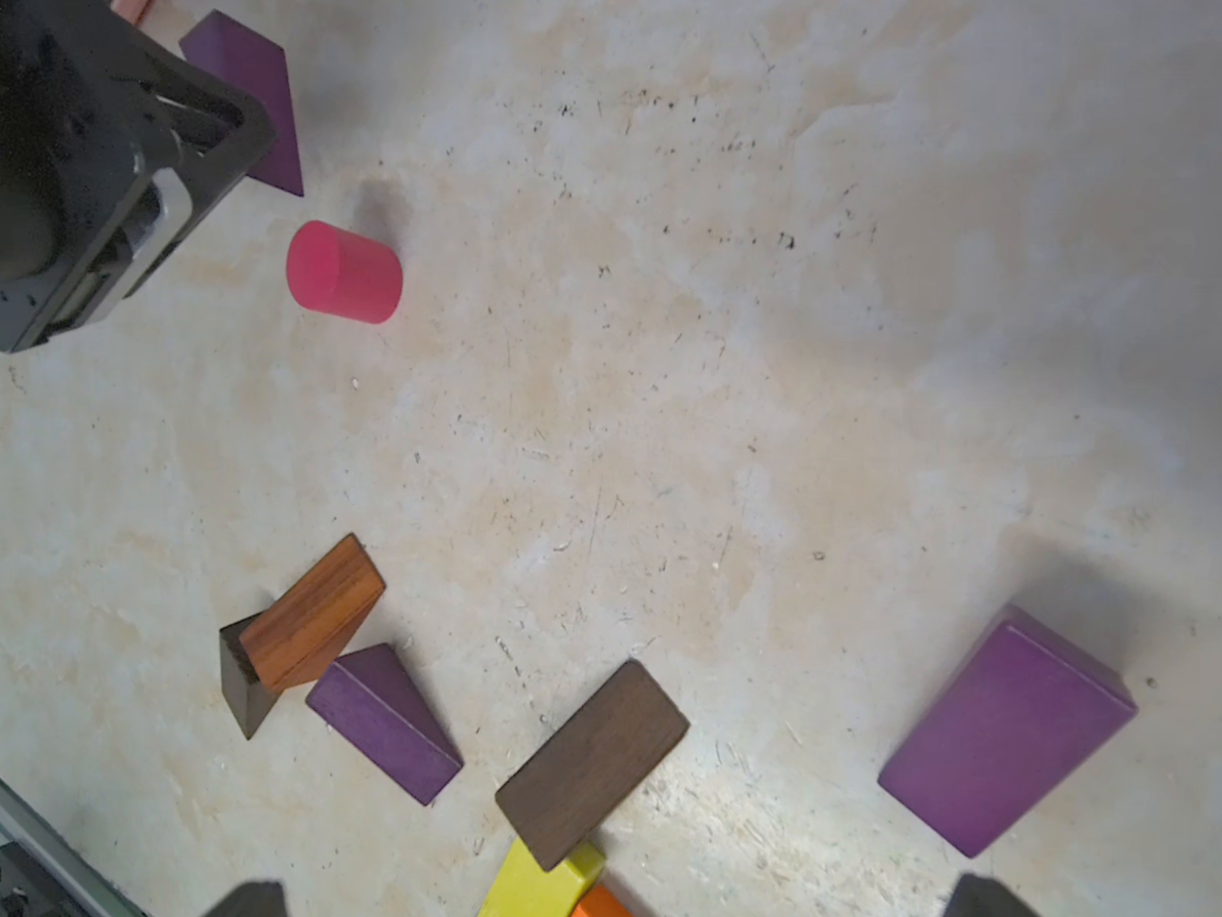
**How long is the dark brown block near (x=597, y=757) please?**
6 centimetres.

**Which one is deeper in the image, the dark brown block near (x=597, y=757) or the purple block near (x=1027, y=710)?**
The dark brown block.

**From the purple block near (x=1027, y=710), how far is the dark brown block near (x=597, y=757)?**
13 centimetres.

